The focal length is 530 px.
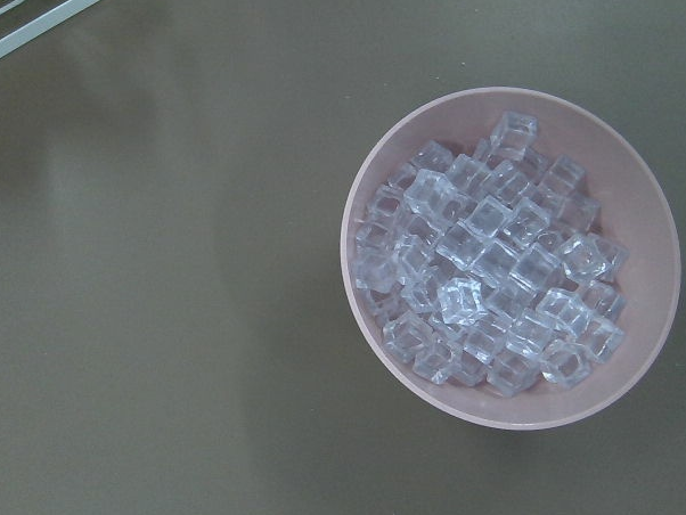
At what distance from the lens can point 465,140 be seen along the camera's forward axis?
35.6cm

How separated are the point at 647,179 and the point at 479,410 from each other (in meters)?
0.175

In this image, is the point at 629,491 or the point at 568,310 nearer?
the point at 568,310

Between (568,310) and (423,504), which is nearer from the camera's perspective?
(568,310)

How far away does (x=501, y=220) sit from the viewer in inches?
13.52

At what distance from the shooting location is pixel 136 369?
0.364 meters

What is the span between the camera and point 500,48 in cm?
43.3

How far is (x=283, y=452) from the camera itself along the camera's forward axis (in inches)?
14.22

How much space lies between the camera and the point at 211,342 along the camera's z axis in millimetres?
371

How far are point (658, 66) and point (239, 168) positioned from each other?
0.352 metres

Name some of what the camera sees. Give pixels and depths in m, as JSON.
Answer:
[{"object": "ice", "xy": [488, 274], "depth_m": 0.339}]

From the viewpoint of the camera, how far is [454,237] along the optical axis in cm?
34.2

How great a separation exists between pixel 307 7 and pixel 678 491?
458 mm

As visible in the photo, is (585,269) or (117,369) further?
(117,369)

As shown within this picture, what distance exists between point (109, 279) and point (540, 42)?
1.259 ft

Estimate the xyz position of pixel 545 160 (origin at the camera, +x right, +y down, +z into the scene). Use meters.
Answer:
(0.134, -0.065, 0.354)

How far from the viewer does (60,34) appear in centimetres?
40.6

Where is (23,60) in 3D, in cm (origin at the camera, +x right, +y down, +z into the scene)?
(-24.1, -14.9, 39.9)
